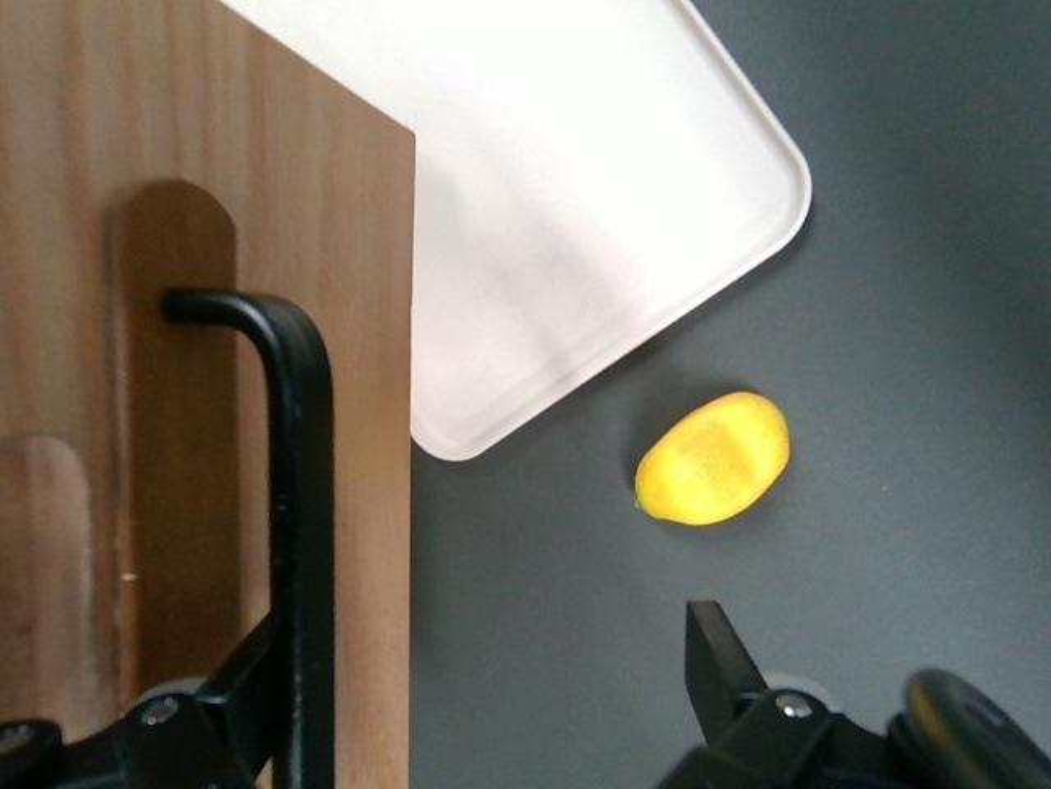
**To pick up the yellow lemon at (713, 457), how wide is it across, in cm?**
about 5.4 cm

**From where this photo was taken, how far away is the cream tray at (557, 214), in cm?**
about 36.5 cm

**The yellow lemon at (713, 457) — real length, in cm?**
about 8.1 cm

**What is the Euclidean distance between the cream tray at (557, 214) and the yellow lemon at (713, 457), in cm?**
about 16.3 cm

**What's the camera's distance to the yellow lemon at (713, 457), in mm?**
about 313 mm

